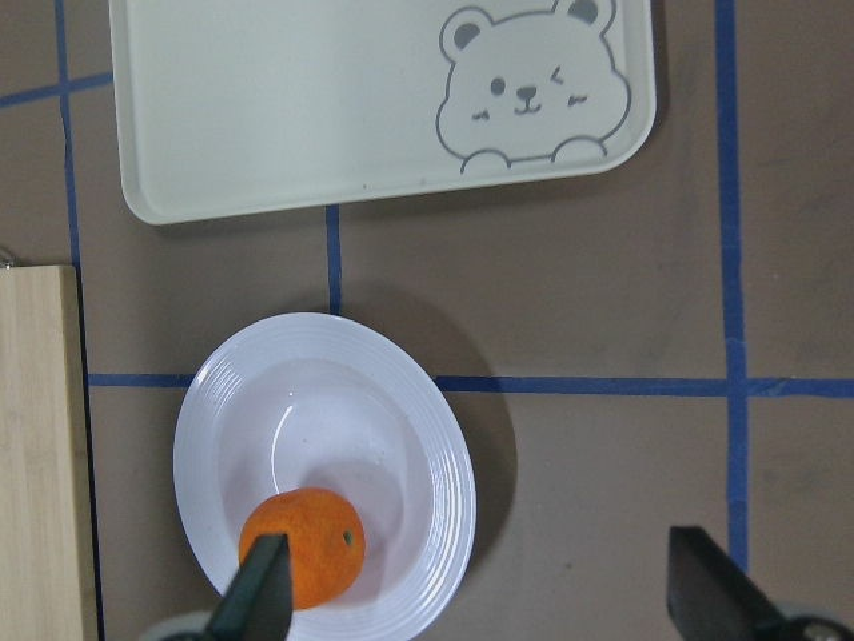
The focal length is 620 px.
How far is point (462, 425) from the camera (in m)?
0.394
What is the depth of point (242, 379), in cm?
41.9
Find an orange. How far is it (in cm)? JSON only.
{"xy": [318, 520], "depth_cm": 37.4}
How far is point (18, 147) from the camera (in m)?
0.524
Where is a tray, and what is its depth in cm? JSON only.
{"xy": [262, 106], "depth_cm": 43.2}
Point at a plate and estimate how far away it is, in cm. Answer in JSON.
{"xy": [307, 399], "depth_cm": 42.3}
